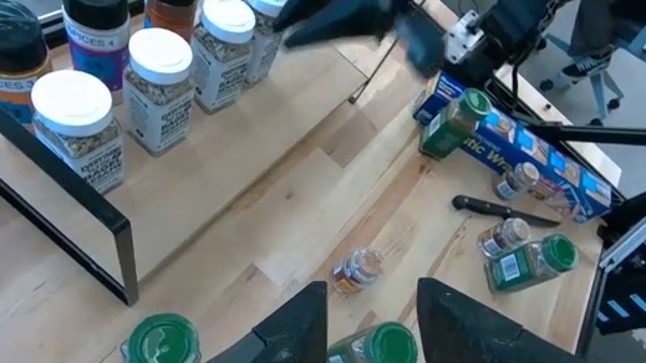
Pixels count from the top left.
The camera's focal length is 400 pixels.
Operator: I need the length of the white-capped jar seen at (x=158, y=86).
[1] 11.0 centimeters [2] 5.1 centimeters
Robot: 1
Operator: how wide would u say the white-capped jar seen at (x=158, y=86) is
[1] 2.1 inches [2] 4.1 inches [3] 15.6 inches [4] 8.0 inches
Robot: 1
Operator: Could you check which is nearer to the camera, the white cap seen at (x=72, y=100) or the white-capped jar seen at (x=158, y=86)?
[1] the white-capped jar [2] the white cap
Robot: 2
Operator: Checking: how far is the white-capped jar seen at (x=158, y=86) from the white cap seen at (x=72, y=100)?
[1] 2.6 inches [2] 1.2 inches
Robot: 1
